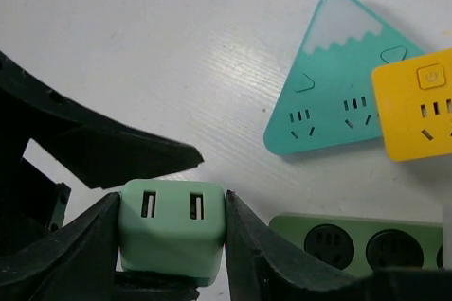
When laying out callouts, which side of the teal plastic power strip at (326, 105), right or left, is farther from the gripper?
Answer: Right.
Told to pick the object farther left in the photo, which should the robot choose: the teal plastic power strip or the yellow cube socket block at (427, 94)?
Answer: The teal plastic power strip.
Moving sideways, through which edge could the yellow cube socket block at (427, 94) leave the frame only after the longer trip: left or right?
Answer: Left.
